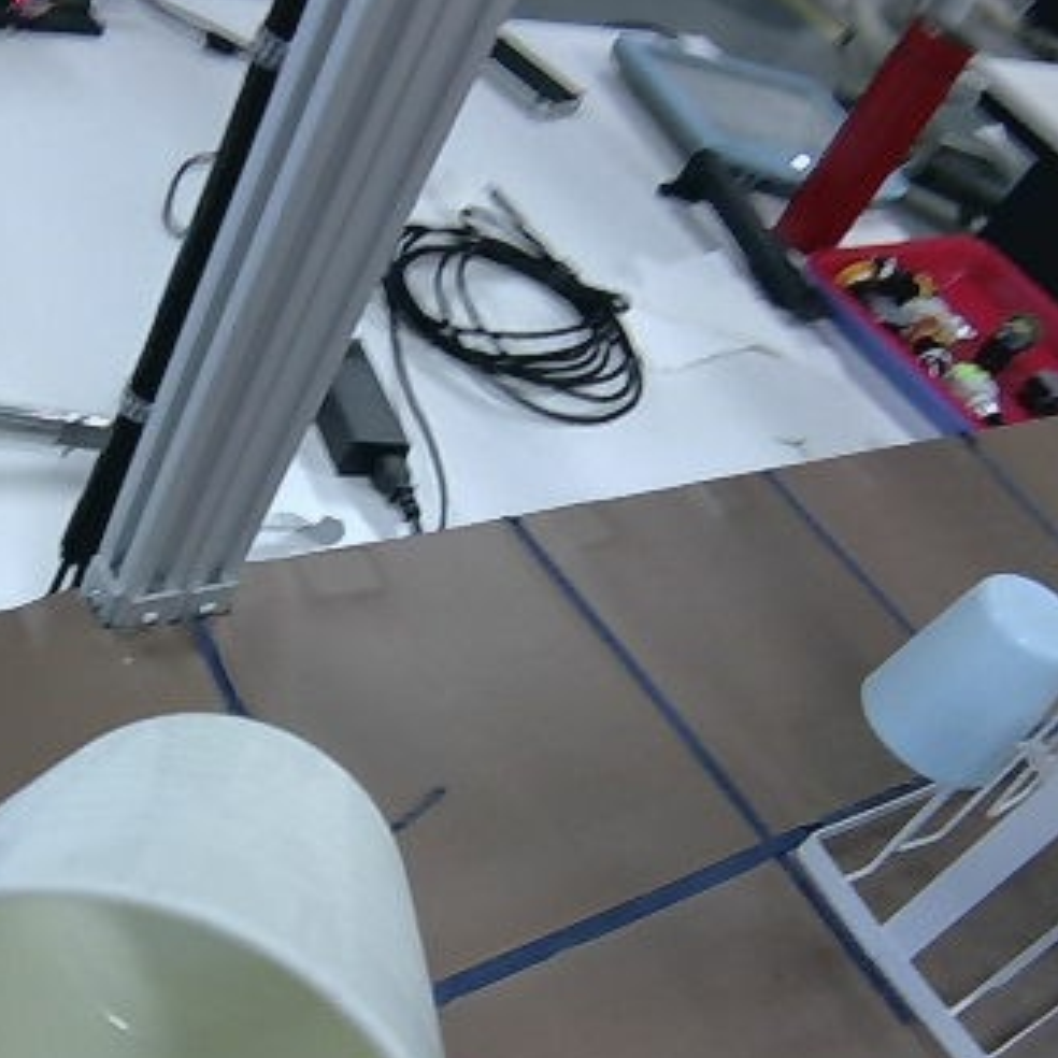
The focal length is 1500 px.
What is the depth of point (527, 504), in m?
1.005
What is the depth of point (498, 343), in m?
1.111
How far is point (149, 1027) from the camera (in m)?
0.211
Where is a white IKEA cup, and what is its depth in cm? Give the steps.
Pixel: (956, 701)
Opposite edges: (927, 626), (1030, 728)
Size in the image = sqrt((1030 - 927)**2 + (728 - 626)**2) = 145 px
Real size ~ 6.5 cm
Depth = focal length * real size / size in the image = 1500 * 6.5 / 145 = 67.2 cm
